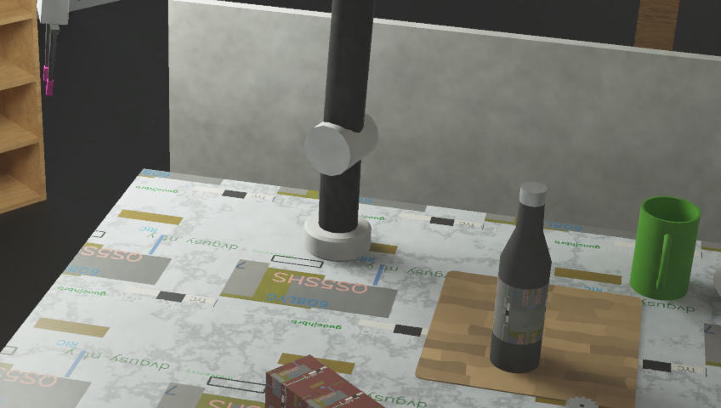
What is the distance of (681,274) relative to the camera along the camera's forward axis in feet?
6.236

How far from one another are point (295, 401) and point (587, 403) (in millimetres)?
342

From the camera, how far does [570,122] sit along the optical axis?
2206mm

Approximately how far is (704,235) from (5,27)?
1811 mm

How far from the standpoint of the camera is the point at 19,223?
3365 millimetres

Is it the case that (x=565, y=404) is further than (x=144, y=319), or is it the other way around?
(x=144, y=319)

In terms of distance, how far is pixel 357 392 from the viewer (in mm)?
1562

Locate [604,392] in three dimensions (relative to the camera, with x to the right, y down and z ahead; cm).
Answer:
(28.4, 22.0, 170.9)

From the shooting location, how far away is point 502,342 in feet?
5.662

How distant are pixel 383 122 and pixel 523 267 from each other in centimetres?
64.1

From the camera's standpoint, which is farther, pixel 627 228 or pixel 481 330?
pixel 627 228

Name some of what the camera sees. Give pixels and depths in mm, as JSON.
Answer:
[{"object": "bottle", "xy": [522, 287], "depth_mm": 1684}]

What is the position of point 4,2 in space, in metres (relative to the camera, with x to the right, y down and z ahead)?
(-0.807, -0.458, 3.319)

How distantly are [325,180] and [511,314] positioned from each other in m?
0.359

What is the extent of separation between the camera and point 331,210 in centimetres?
194.8

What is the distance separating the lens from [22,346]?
1739mm

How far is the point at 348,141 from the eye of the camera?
188.2cm

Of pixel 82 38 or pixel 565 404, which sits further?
pixel 82 38
